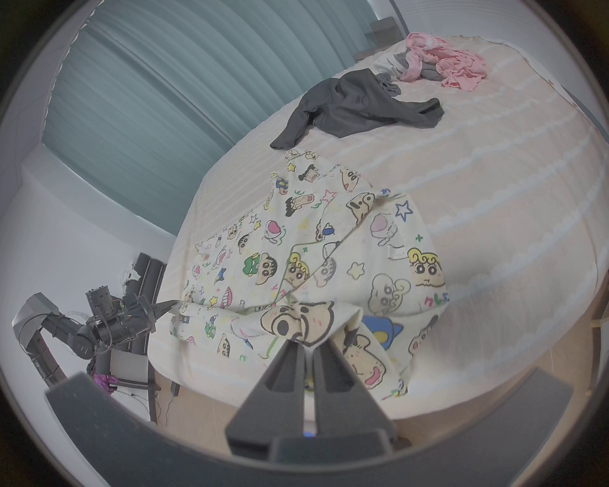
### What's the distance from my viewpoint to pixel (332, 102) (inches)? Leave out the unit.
13.0

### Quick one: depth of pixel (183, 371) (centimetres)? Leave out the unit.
29.8

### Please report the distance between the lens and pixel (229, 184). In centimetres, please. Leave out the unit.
66.1

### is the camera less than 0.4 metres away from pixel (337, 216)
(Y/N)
Y

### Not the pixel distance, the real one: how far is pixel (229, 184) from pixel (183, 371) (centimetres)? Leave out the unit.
69.6

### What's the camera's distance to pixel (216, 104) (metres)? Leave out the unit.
1.002

